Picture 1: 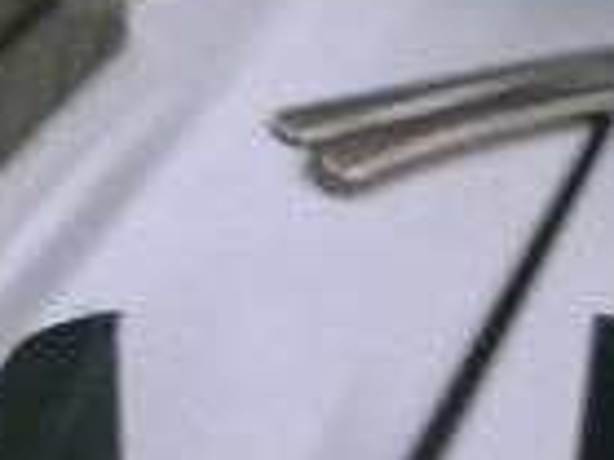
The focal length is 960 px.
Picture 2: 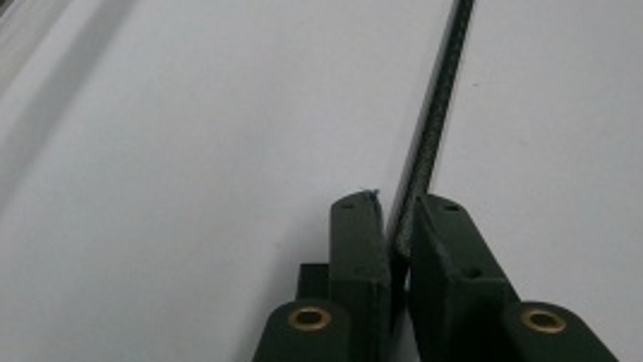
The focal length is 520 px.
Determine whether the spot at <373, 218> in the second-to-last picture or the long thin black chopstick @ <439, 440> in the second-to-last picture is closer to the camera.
The long thin black chopstick @ <439, 440> in the second-to-last picture
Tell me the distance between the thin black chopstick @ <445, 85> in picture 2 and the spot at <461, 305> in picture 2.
9 cm
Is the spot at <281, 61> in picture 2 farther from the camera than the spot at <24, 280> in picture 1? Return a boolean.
False
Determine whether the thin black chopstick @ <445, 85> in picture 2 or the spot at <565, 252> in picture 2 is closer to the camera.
The spot at <565, 252> in picture 2
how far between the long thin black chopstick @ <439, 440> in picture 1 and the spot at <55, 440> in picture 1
12 cm
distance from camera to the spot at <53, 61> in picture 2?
14 cm
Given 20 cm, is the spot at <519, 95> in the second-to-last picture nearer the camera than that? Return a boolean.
False
